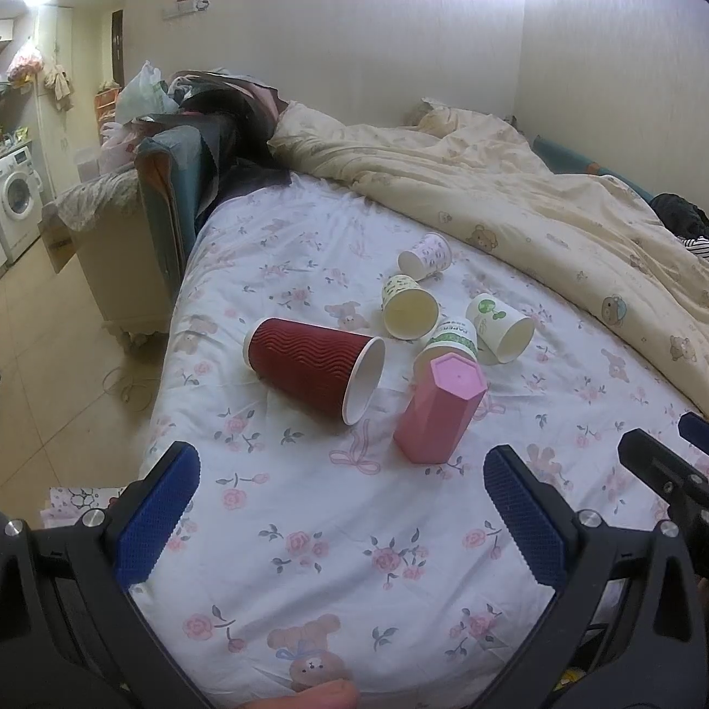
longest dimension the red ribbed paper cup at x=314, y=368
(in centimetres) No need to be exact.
about 14 centimetres

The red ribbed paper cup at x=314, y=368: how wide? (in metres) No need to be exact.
about 0.08 metres

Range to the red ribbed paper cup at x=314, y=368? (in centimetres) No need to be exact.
about 29 centimetres

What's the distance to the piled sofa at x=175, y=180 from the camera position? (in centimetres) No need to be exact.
about 45 centimetres

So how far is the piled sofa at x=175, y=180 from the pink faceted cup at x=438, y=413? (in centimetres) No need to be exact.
about 52 centimetres

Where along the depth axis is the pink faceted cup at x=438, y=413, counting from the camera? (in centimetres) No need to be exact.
about 26 centimetres

